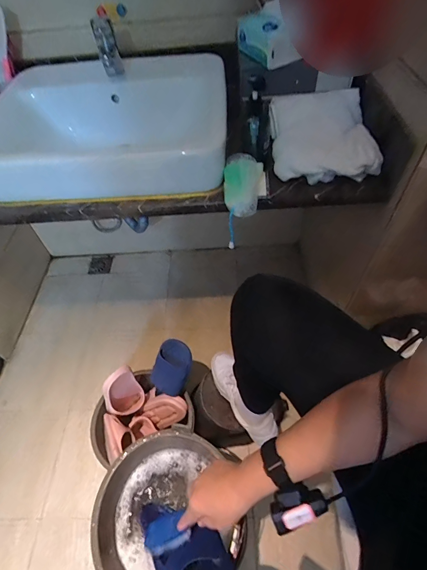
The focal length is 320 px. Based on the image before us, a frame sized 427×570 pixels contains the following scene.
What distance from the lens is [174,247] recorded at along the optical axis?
148.1cm

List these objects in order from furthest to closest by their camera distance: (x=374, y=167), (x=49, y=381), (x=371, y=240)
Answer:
(x=49, y=381) > (x=371, y=240) > (x=374, y=167)

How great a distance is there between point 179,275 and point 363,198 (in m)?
0.846

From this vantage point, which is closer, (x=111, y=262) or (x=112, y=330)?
(x=112, y=330)

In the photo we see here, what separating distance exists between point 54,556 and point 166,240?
1.130m

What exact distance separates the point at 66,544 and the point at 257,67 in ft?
4.125

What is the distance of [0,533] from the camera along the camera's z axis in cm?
87.0

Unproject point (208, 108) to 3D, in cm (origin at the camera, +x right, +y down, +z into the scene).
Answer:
(-1.1, -38.0, 69.0)

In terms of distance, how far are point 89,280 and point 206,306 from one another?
0.515 m

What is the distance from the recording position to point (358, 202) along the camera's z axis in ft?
2.155

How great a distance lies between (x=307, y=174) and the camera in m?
0.633

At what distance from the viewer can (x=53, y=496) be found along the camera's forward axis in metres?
0.920

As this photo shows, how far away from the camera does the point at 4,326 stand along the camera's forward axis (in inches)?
45.33

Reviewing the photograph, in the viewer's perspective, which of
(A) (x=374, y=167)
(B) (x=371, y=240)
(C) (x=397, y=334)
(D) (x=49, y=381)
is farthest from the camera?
(D) (x=49, y=381)

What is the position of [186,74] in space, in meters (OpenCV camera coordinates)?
(-0.061, -0.480, 0.730)

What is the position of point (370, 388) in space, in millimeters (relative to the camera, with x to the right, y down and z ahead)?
(181, 120, 370)

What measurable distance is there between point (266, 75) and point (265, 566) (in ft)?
3.828

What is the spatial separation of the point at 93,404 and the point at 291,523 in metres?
0.848

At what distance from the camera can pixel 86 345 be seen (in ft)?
3.861

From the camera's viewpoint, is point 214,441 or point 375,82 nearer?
point 375,82

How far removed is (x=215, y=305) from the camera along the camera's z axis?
131.2 centimetres

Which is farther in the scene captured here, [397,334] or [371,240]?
[397,334]

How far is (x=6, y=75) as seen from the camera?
2.783 feet
